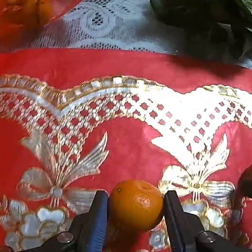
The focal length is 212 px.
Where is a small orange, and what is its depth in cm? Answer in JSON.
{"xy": [137, 210], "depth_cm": 10.6}
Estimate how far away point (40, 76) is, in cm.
17.1
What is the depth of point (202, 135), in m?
0.180
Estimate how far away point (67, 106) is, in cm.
16.5
